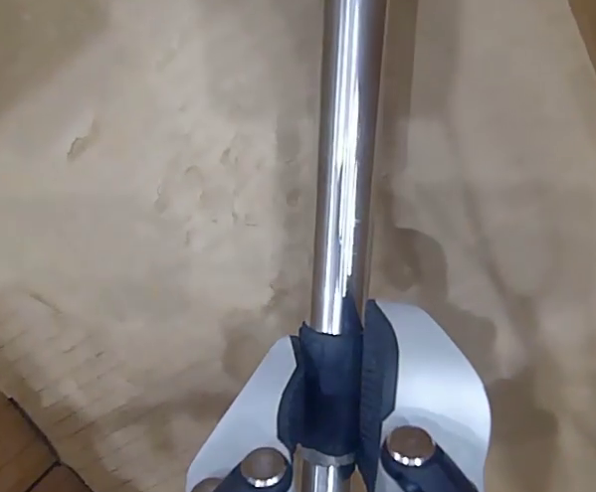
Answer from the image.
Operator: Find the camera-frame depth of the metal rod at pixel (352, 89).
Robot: About 4.3 in
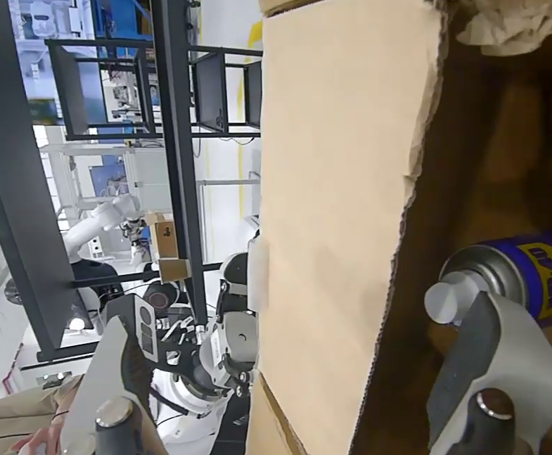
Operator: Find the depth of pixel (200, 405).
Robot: About 14.6 in
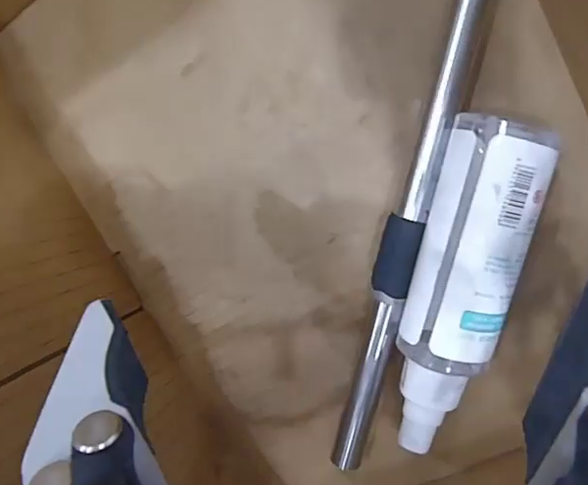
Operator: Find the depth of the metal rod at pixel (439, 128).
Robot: About 7.2 in
